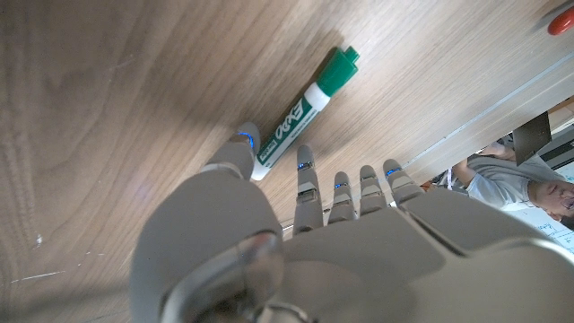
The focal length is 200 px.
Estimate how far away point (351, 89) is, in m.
0.162
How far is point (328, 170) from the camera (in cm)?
26.9
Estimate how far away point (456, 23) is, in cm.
14.8
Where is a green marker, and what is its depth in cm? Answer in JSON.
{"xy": [300, 113], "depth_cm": 14.2}
